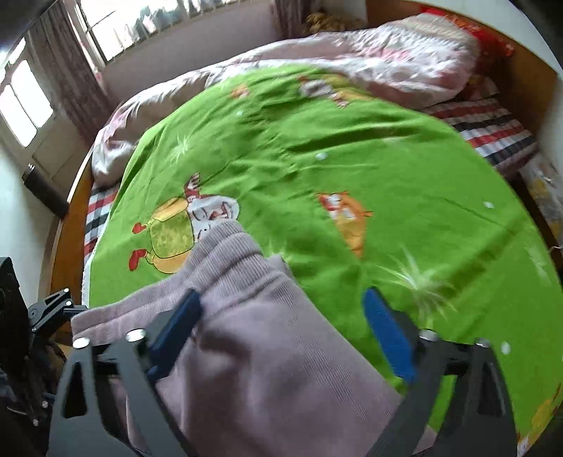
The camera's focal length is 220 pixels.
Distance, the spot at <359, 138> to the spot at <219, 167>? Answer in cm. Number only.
16.6
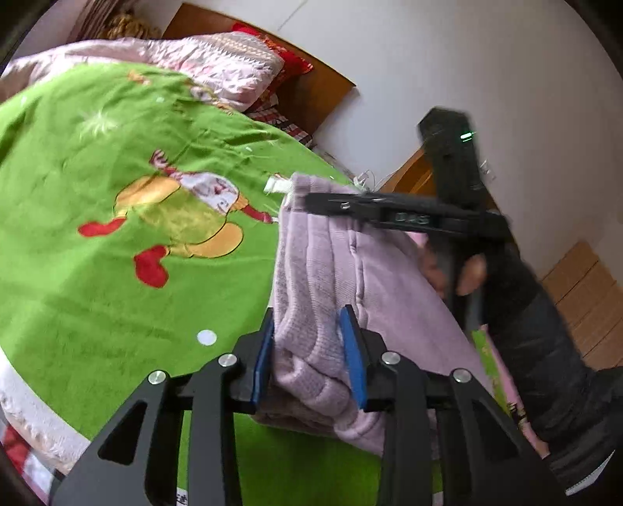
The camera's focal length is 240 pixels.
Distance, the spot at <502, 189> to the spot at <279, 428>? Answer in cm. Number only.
223.7
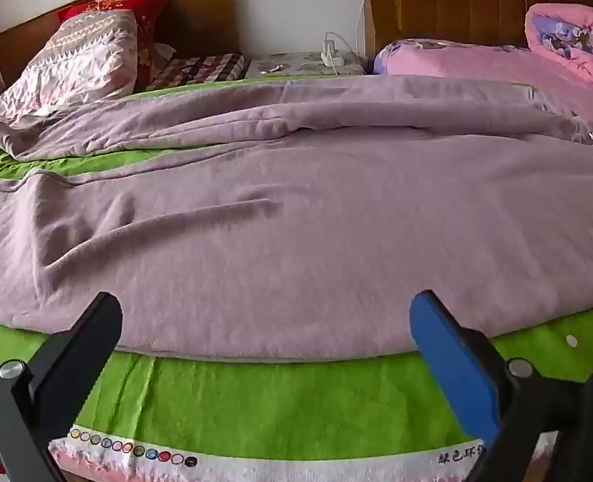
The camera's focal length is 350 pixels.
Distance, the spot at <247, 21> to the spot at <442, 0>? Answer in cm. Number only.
92.4
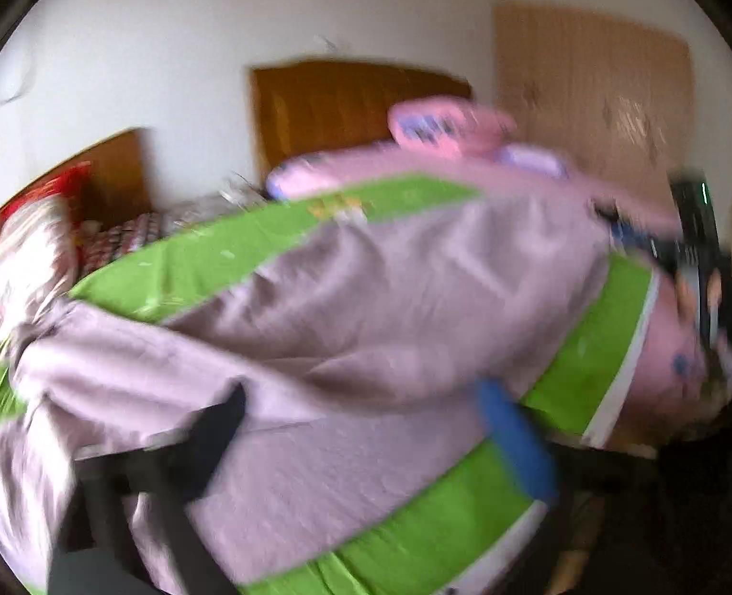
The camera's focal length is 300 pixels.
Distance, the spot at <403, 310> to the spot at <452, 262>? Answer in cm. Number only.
10.2
